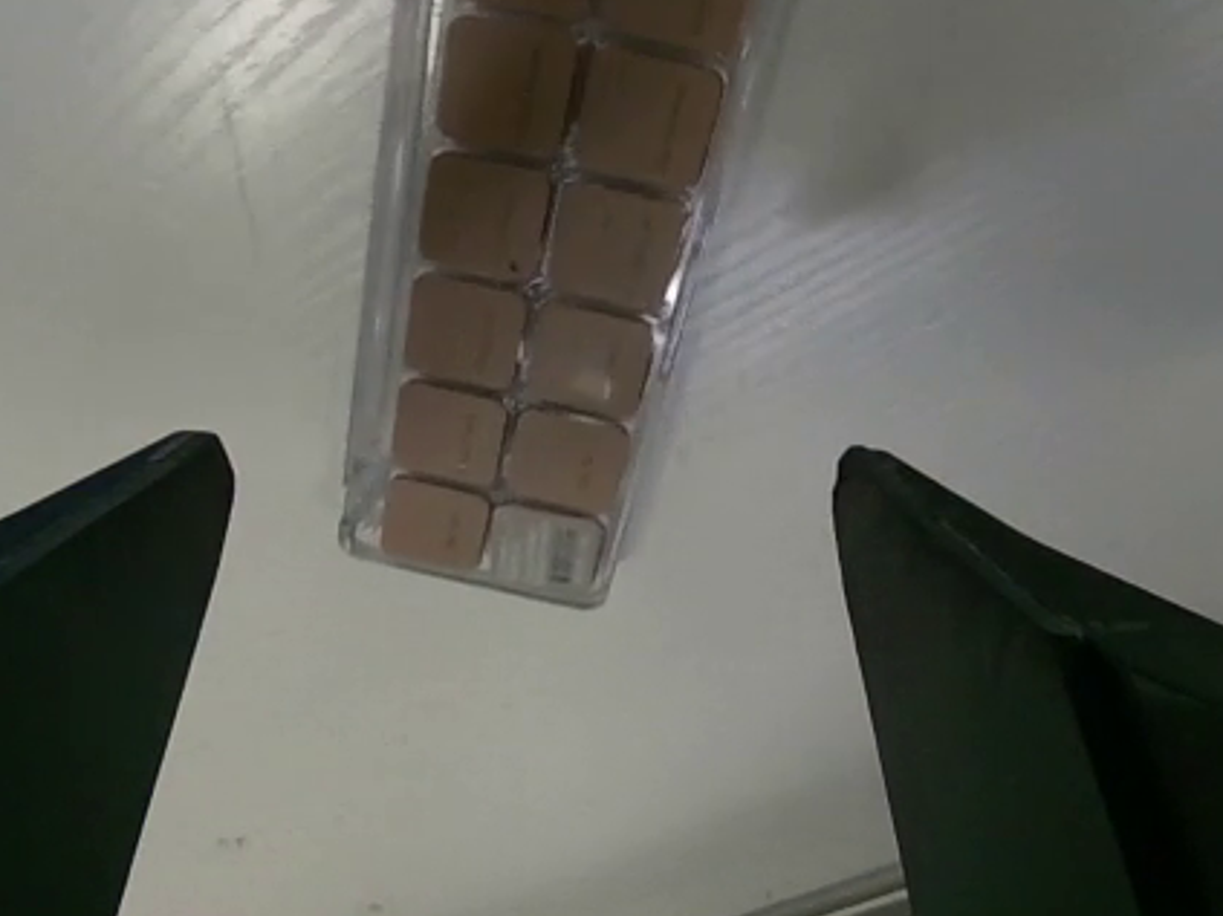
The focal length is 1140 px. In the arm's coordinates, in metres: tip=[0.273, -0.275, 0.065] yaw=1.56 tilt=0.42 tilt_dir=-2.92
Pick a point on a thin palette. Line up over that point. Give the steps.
Thin palette: pixel (565, 215)
Spot straight below the gripper: (557, 339)
Error right in the picture ≈ 0.002 m
Error up in the picture ≈ 0.021 m
Picture right, in the arm's axes = (cos(yaw), sin(yaw)) = (cos(1.56), sin(1.56)) = (0.011, 1.000)
Picture up, in the arm's axes = (-sin(yaw), cos(yaw)) = (-1.000, 0.011)
Move = error right × picture right + error up × picture up = 0.002 × (0.011, 1.000) + 0.021 × (-1.000, 0.011) = (-0.021, 0.002) m
New position = tip + move = (0.273, -0.275) + (-0.021, 0.002) = (0.252, -0.273) m
Distance to move = √((-0.021)² + 0.002²) = 0.021 m
Already lined up (within 0.02 m)? 0.021 ≥ 0.02, so no
